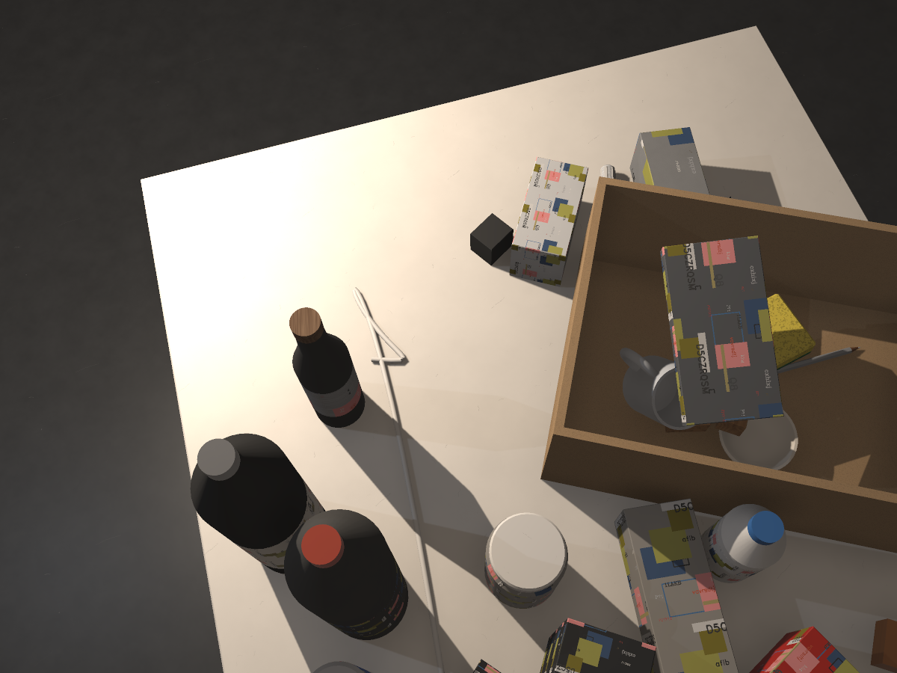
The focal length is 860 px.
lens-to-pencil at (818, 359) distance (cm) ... 101.4
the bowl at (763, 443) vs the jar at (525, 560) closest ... jar
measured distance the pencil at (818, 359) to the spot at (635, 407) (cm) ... 24.8
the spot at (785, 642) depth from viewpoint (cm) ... 86.5
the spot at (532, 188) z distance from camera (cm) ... 104.2
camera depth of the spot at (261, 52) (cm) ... 214.3
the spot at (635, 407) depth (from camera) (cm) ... 94.3
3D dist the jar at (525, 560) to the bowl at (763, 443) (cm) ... 34.1
